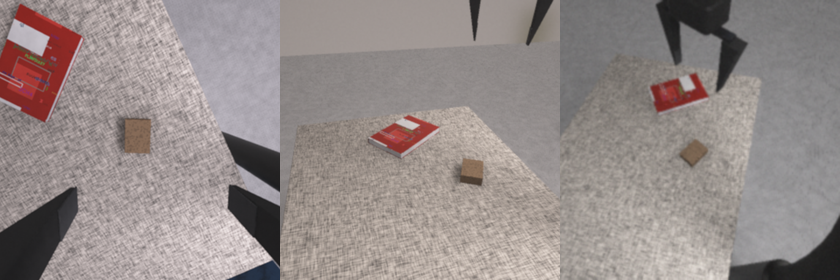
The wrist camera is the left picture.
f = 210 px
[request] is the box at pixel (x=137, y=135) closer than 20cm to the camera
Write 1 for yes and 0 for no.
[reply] 0
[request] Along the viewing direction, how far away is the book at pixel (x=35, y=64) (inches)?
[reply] about 15.9in
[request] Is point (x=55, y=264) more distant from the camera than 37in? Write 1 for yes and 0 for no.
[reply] 0
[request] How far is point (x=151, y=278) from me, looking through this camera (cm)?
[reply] about 50.6cm
